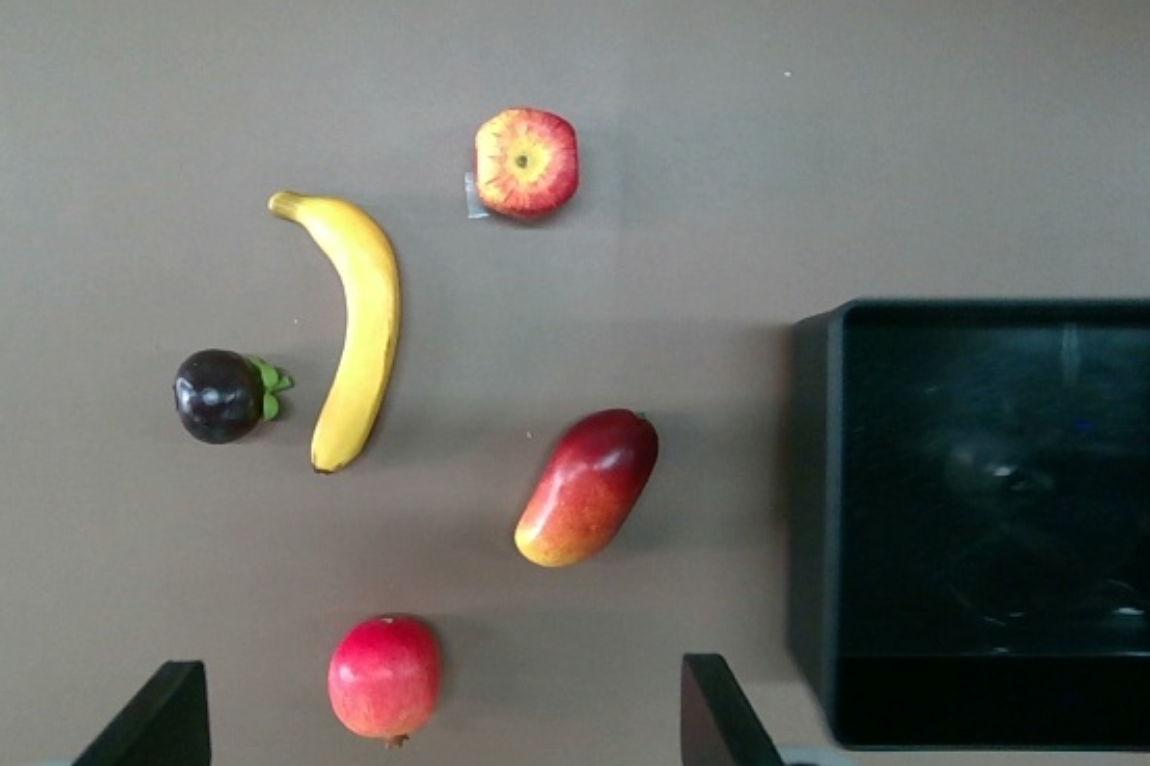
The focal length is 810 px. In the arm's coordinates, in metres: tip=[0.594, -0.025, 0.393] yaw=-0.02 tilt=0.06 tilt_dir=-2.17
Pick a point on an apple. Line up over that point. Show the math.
Apple: at (524, 144)
Going straight down, the gripper lands at: (504, 382)
Error right in the image ≈ 0.015 m
Error up in the image ≈ 0.153 m
Image right, in the arm's axes = (cos(yaw), sin(yaw)) = (cos(-0.02), sin(-0.02)) = (1.000, -0.020)
Image up, in the arm's axes = (-sin(yaw), cos(yaw)) = (0.020, 1.000)
Move = error right × image right + error up × image up = 0.015 × (1.000, -0.020) + 0.153 × (0.020, 1.000) = (0.018, 0.153) m
Goal = tip + move = (0.594, -0.025) + (0.018, 0.153) = (0.612, 0.128) m
Distance to move = √(0.018² + 0.153²) = 0.154 m
Lined up to begin with (within 0.02 m)? 0.154 ≥ 0.02, so no
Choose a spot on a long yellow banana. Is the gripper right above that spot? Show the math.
Long yellow banana: at (353, 239)
Going straight down, the gripper lands at: (504, 382)
Error right in the image ≈ -0.095 m
Error up in the image ≈ 0.100 m
Image right, in the arm's axes = (cos(yaw), sin(yaw)) = (cos(-0.02), sin(-0.02)) = (1.000, -0.020)
Image up, in the arm's axes = (-sin(yaw), cos(yaw)) = (0.020, 1.000)
Move = error right × image right + error up × image up = -0.095 × (1.000, -0.020) + 0.100 × (0.020, 1.000) = (-0.093, 0.102) m
Goal = tip + move = (0.594, -0.025) + (-0.093, 0.102) = (0.501, 0.077) m
Distance to move = √((-0.093)² + 0.102²) = 0.138 m
Lined up (within 0.02 m)? 0.138 ≥ 0.02, so no
